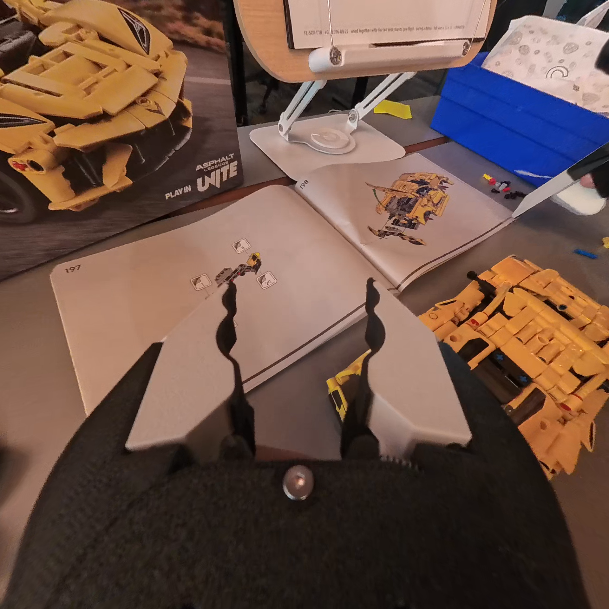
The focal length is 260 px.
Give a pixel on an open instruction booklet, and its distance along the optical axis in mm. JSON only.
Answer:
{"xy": [296, 264], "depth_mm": 253}

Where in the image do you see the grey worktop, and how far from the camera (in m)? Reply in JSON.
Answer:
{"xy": [40, 379], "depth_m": 0.185}

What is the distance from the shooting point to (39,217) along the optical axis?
0.21 meters

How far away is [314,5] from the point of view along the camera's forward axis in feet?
0.72

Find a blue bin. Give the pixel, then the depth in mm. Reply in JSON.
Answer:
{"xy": [514, 118], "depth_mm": 391}

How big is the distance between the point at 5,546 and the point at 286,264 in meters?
0.25

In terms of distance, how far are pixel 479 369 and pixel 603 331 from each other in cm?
14.2

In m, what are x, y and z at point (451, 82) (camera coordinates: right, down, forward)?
(0.251, -0.377, 0.435)

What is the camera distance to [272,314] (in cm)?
22.8

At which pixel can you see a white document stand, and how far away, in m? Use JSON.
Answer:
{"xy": [329, 145], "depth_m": 0.399}

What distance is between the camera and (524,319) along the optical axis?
17.4 cm

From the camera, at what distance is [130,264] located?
243 mm

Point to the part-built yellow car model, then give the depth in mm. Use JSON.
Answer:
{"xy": [527, 356], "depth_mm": 159}

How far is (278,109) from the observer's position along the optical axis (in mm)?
1993

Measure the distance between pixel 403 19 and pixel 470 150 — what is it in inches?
11.18

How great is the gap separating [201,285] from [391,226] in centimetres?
22.4

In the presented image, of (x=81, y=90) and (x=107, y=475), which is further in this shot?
(x=81, y=90)

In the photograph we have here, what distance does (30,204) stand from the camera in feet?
0.67

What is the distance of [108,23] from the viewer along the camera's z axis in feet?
0.58

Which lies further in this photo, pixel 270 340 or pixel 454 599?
pixel 270 340

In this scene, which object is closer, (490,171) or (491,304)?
(491,304)

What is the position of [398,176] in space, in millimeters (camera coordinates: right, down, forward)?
(140, -191, 381)
